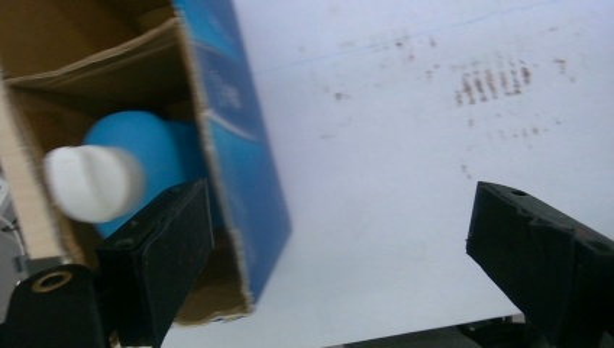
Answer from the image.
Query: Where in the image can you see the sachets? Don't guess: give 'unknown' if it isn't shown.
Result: unknown
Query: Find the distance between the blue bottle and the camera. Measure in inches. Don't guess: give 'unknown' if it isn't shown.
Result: 6.1
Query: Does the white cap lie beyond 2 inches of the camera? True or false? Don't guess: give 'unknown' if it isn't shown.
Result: True.
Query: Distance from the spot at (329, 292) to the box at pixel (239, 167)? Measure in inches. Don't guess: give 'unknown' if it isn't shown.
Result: 7.9
